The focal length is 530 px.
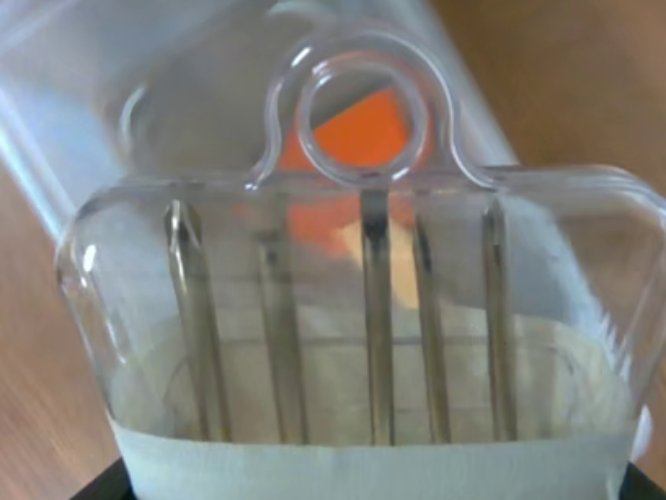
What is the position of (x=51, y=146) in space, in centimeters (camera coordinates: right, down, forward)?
(-17.7, -6.5, 34.0)

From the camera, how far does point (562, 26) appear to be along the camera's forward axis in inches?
13.17

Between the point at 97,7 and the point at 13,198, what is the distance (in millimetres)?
131

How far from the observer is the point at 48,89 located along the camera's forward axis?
33.9 centimetres

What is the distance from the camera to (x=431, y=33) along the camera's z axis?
1.101 feet

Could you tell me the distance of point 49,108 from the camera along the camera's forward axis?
339mm

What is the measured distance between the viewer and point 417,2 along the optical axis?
335 mm

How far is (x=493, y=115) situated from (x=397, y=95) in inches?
2.55

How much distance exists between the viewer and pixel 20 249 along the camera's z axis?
1.128 feet

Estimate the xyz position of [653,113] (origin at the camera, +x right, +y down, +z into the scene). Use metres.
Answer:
(0.211, -0.090, 0.337)

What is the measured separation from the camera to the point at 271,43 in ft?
1.10

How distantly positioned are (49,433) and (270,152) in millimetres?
231

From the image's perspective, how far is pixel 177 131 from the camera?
0.34 metres

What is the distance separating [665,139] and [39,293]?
418 millimetres

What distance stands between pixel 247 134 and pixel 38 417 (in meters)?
0.23

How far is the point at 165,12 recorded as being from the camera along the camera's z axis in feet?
1.10

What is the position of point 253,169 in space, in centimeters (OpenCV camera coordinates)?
(-4.9, -5.0, 33.1)

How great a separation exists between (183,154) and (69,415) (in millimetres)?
184
